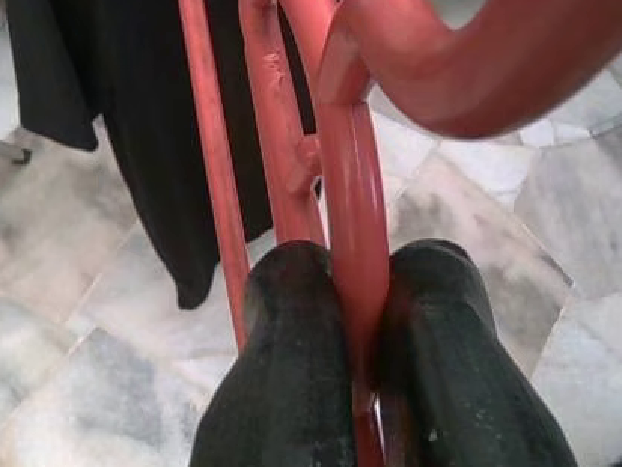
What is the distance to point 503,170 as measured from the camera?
42.70 inches

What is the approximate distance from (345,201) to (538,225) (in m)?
1.002

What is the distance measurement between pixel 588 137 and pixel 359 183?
120.3 cm

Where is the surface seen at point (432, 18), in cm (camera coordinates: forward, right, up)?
(6.8, 1.4, 2.4)

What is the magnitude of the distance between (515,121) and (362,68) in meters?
0.022

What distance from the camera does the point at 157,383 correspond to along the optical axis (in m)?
0.804

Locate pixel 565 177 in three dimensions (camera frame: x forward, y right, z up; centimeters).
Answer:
(108.5, 46.1, 10.2)

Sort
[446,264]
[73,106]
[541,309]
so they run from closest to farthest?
[446,264] → [73,106] → [541,309]

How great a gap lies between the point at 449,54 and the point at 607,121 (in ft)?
3.944

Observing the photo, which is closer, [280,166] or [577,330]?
[280,166]

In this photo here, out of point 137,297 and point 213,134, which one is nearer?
point 213,134

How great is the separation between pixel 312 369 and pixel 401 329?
1.5 centimetres

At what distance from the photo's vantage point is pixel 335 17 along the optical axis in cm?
7.4

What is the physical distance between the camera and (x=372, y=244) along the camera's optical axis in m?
0.083

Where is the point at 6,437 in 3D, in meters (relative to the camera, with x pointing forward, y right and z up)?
(0.748, -0.384, -0.258)

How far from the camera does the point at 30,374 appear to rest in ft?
2.622

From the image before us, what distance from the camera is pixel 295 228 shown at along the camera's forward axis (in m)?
0.123

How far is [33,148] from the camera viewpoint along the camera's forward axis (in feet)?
3.452

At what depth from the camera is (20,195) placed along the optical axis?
98.6 centimetres

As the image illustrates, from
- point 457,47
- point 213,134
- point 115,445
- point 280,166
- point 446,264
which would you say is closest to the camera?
point 457,47

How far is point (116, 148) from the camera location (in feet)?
1.867

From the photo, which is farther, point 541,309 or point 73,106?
point 541,309

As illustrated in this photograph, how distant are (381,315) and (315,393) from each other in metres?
0.024
